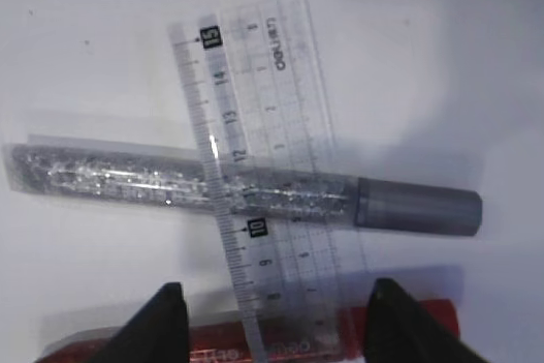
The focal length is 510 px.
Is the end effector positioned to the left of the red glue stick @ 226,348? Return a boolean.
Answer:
False
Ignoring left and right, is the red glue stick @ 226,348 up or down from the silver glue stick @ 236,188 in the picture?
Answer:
Down
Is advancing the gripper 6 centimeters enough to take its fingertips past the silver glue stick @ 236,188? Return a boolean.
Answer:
True
